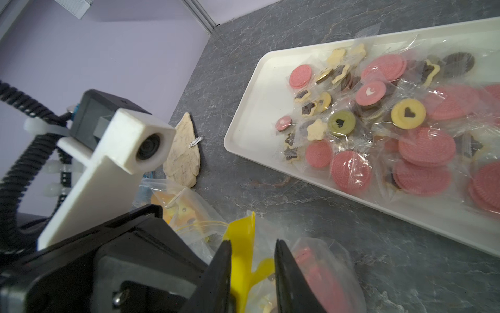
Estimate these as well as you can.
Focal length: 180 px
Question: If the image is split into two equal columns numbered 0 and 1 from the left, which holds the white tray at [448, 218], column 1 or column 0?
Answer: column 1

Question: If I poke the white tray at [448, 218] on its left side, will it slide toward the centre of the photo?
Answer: no

